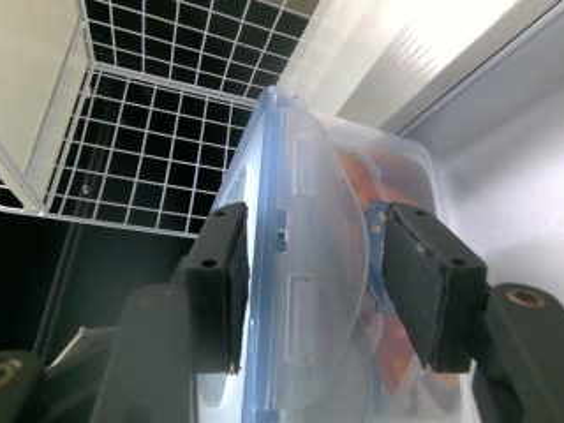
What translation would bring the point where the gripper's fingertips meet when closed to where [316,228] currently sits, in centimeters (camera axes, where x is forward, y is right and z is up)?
(-2.6, -0.1, 0.3)

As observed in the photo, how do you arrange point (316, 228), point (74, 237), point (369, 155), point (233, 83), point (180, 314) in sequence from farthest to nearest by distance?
point (74, 237)
point (233, 83)
point (369, 155)
point (316, 228)
point (180, 314)

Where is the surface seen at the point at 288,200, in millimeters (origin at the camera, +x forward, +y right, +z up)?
(85, 1, 3)

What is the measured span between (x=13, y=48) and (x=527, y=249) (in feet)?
0.908

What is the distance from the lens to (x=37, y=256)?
1.160 m

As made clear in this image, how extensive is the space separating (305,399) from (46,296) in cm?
128.8

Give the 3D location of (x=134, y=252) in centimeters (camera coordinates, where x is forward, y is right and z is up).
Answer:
(124.0, -47.6, -13.4)

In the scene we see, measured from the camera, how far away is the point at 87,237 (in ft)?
3.992

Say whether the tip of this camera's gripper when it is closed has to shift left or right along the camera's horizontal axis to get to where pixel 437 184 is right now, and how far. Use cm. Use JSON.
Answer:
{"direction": "right", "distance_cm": 4.3}

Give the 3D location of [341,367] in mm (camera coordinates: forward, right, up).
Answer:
(78, 12, -32)

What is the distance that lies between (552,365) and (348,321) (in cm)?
3.9

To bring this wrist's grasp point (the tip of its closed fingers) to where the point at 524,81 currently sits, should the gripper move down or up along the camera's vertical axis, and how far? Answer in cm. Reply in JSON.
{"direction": "up", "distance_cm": 4.4}

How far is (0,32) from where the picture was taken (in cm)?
20.8

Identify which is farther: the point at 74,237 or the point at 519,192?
the point at 74,237

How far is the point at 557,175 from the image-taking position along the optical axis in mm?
95

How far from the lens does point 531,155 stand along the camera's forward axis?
0.339 ft

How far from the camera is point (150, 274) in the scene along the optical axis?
1233 mm

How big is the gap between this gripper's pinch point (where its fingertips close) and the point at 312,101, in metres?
0.158

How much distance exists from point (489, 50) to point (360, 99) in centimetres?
7.4

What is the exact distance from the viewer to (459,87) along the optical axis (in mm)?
131

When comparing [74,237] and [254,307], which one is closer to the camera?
[254,307]

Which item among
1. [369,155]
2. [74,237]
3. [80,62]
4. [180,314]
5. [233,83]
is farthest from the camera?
[74,237]

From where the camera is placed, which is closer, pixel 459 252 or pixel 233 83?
pixel 459 252

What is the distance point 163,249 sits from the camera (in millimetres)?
1267

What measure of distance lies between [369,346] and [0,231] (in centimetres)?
138.6

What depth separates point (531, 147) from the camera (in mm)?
104

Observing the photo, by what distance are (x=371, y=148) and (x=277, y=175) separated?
0.135ft
